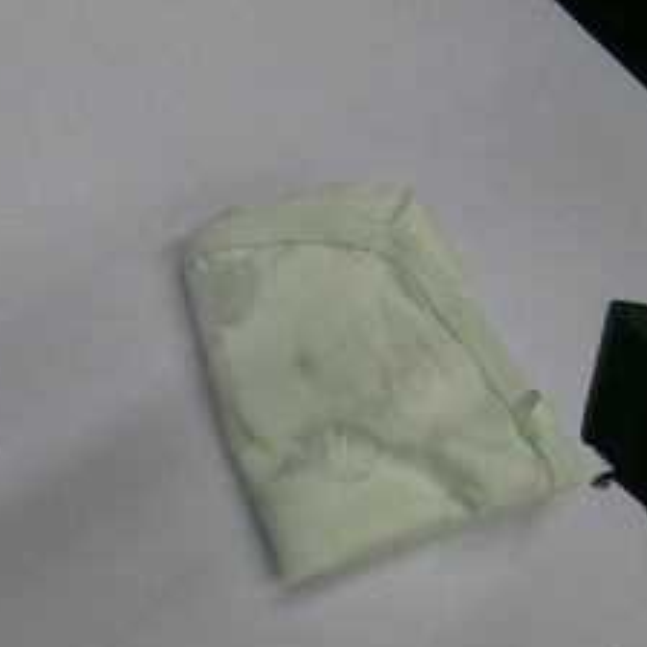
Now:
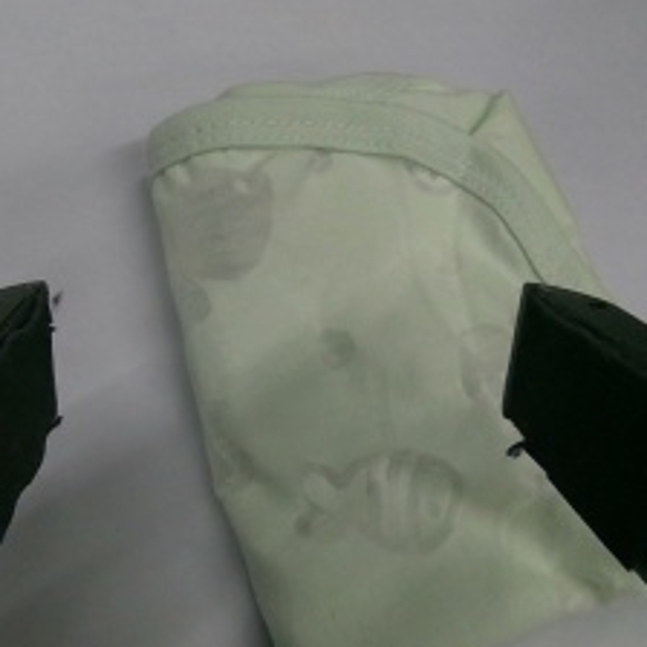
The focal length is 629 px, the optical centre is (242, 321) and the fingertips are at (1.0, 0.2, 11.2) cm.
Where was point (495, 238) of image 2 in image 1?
[407, 289]
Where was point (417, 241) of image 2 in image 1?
[354, 294]
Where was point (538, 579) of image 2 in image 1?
[431, 498]
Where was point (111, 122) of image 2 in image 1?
[157, 232]
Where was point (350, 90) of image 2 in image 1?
[308, 202]
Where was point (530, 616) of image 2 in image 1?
[423, 519]
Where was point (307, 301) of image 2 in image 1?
[283, 336]
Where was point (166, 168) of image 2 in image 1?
[193, 261]
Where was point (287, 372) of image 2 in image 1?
[272, 379]
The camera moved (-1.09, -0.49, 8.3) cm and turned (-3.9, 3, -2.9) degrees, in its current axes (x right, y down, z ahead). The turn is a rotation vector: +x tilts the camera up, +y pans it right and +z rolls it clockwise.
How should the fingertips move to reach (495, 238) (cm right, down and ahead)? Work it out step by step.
Same point in image 1: (407, 289)
Lens distortion: small
Without the rotation = (407, 289) rotated by (3.9, -3, 2.9) degrees = (375, 254)
Shift in x = 375 - 495 = -120 px
Pixels from centre = 375 - 242 = 133 px
Depth = (focal length × move right - pixels from centre × move ahead) / shift = (629 × (-1.09) - 133 × 8.3) / (-120) = (-685.61 - 1103.9) / (-120) = -1789.51 / (-120) = 14.9 cm
Right of the camera = (x - centre x) × depth / focal length = (495 - 242) × 14.9 / 629 = 6.0 cm
Down from the camera = (y - centre y) × depth / focal length = (238 - 321) × 14.9 / 629 = -2.0 cm
Offset = (right, down, depth) - fingertips = (6.0, -2.0, 14.9) - (1.0, 0.2, 11.2) = (5.0, -2.2, 3.7) cm
If I closed now, would that point be between the fingertips? no
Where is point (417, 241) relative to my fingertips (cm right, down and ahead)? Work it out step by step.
Same point in image 1: (354, 294)
Lens distortion: small
Without the rotation = (354, 294) rotated by (3.9, -3, 2.9) degrees = (323, 256)
Shift in x = 323 - 417 = -94 px
Pixels from centre = 323 - 242 = 81 px
Depth = (focal length × move right - pixels from centre × move ahead) / shift = (629 × (-1.09) - 81 × 8.3) / (-94) = (-685.61 - 672.3) / (-94) = -1357.91 / (-94) = 14.4 cm
Right of the camera = (x - centre x) × depth / focal length = (417 - 242) × 14.4 / 629 = 4.0 cm
Down from the camera = (y - centre y) × depth / focal length = (241 - 321) × 14.4 / 629 = -1.8 cm
Offset = (right, down, depth) - fingertips = (4.0, -1.8, 14.4) - (1.0, 0.2, 11.2) = (3.0, -2.0, 3.2) cm
If I closed now, would that point be between the fingertips? no
